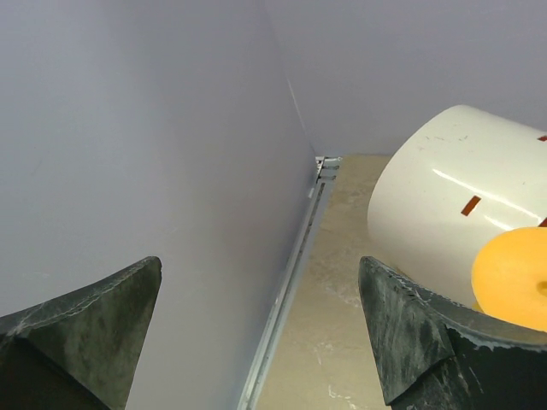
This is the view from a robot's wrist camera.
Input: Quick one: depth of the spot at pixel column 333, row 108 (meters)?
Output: about 0.657 meters
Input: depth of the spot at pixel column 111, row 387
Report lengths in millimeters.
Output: about 102 millimeters
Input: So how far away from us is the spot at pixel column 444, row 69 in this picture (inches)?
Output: about 20.6 inches
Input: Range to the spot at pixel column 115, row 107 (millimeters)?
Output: about 320 millimeters
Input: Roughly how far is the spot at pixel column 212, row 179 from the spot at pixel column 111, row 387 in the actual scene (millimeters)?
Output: about 373 millimeters
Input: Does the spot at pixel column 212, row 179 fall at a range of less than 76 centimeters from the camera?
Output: yes
